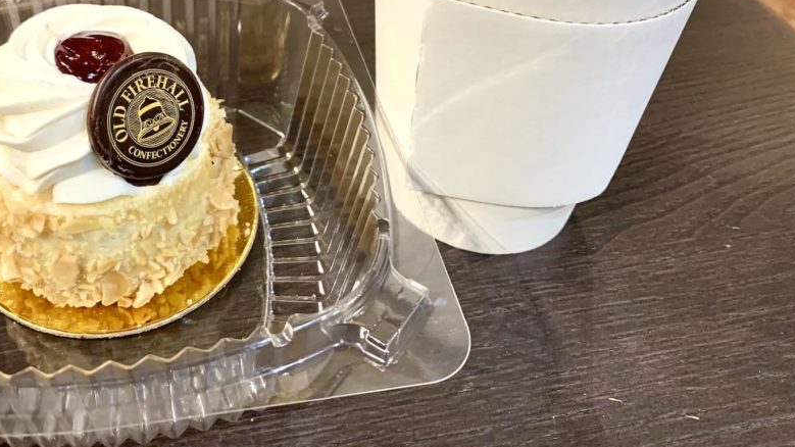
The width across the round chocolate medallion @ <145, 116> works out to 1.1 inches.
The distance from the camera to the cake @ <97, 157> is 11.2 inches.
The real-world distance between the round chocolate medallion @ <145, 116> and the cake @ <97, 157> is approximately 0.6 inches.
